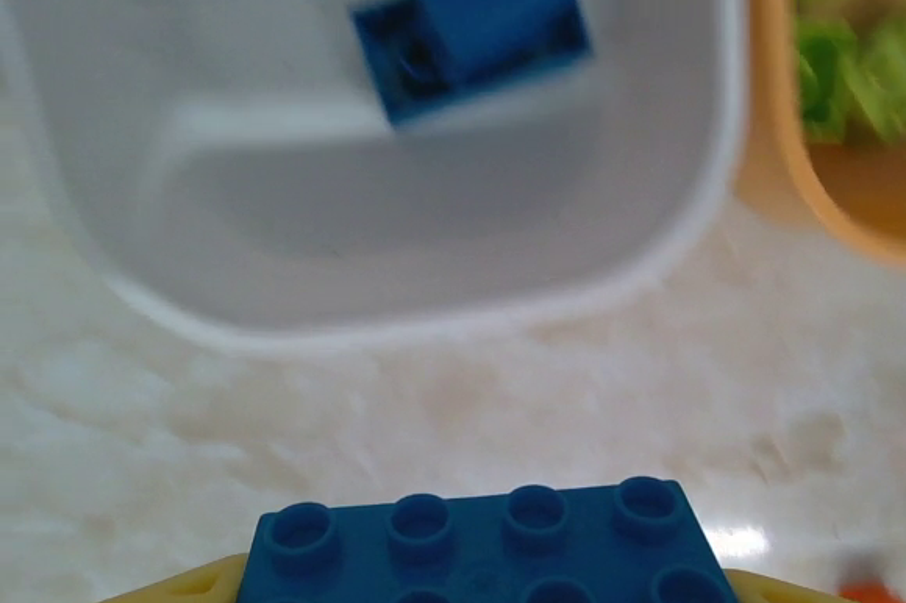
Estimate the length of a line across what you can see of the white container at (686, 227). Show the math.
Real size ≈ 15.9 cm
Opposite edges: (39, 174), (730, 174)
Size in the image = 730 - 39 = 691 px
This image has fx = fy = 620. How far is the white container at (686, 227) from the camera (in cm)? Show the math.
Distance from the camera = focal length · real size / size in the image = 620 · 15.9 / 691 = 14.3 cm
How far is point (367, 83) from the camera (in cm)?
19.4
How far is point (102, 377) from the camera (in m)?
0.208
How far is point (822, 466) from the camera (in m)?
0.249
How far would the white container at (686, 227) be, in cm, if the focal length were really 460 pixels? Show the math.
Distance from the camera = focal length · real size / size in the image = 460 · 15.9 / 691 = 10.6 cm
